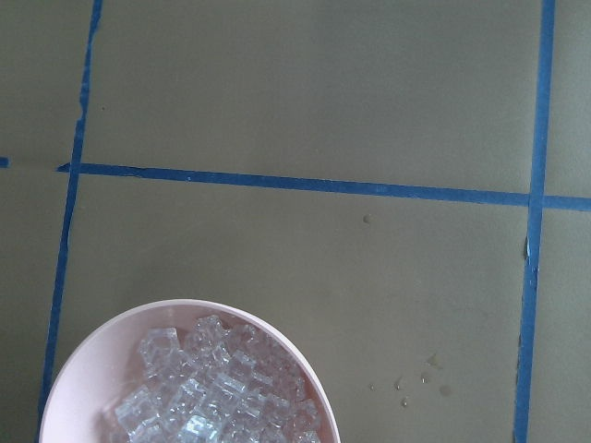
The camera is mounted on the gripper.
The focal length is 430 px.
From the viewpoint of this photo, the surface at (442, 58) is 357 millimetres away.
From the viewpoint of this photo, the surface at (550, 274) is 334 millimetres away.
From the viewpoint of this photo, the surface at (207, 182) is 382 millimetres away.
From the viewpoint of this photo, the surface at (420, 289) is 348 millimetres away.
